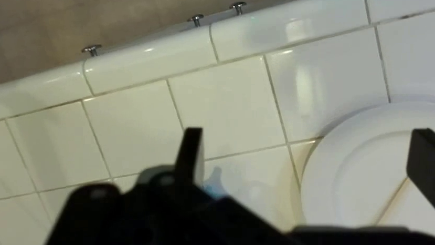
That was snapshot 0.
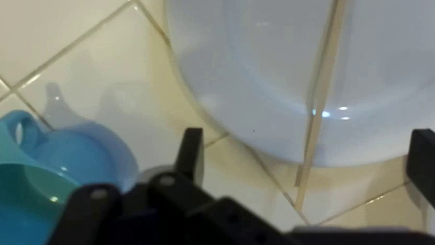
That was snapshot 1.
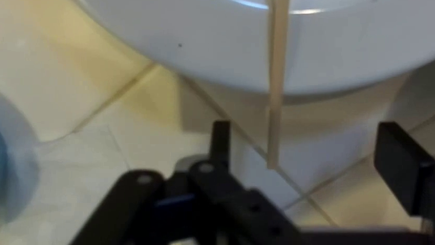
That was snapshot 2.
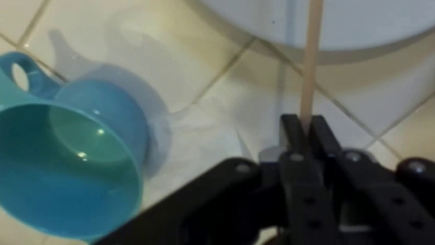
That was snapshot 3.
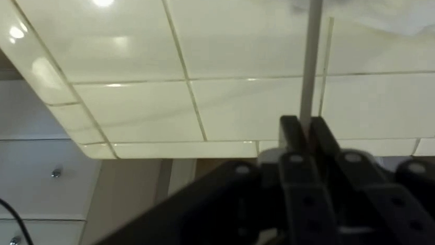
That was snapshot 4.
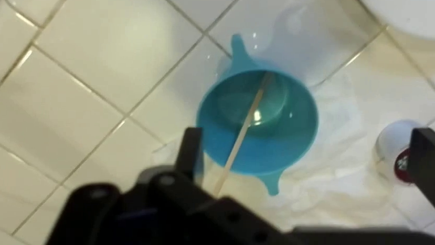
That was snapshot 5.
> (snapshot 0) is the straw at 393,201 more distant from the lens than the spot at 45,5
No
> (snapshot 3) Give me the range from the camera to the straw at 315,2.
Along the camera's viewing axis, the straw at 315,2 is 0.148 metres out.
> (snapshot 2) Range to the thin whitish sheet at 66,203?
The camera depth at the thin whitish sheet at 66,203 is 0.222 metres.
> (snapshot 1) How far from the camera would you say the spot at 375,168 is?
From where the picture was taken, the spot at 375,168 is about 0.291 metres away.
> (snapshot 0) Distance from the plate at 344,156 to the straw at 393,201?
The vector from the straw at 393,201 to the plate at 344,156 has a length of 0.076 metres.
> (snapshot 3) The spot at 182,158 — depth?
Seen from the camera, the spot at 182,158 lies at a depth of 0.284 metres.
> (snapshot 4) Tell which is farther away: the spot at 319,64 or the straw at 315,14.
Of the spot at 319,64 and the straw at 315,14, the more remote from the camera is the spot at 319,64.
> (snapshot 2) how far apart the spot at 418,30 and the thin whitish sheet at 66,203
The distance of the spot at 418,30 from the thin whitish sheet at 66,203 is about 0.197 metres.
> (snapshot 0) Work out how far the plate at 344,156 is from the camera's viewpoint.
From the lens, the plate at 344,156 is about 0.398 metres away.
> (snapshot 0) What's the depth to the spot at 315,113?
From the lens, the spot at 315,113 is about 0.405 metres away.
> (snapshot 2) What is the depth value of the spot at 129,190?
The distance between the lens and the spot at 129,190 is 0.112 metres.
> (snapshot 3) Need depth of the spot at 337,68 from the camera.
The z-distance from the camera to the spot at 337,68 is 0.243 metres.
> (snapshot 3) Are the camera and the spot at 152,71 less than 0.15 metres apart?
No
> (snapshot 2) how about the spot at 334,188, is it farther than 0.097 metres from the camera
Yes
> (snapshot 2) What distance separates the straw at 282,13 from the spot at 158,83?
From the straw at 282,13 to the spot at 158,83 it is 0.070 metres.
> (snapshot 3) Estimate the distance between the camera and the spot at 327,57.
Relative to the camera, the spot at 327,57 sits at a depth of 0.241 metres.
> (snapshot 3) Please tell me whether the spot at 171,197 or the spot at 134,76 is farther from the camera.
Of the pair the spot at 171,197 and the spot at 134,76, the one farther out is the spot at 134,76.
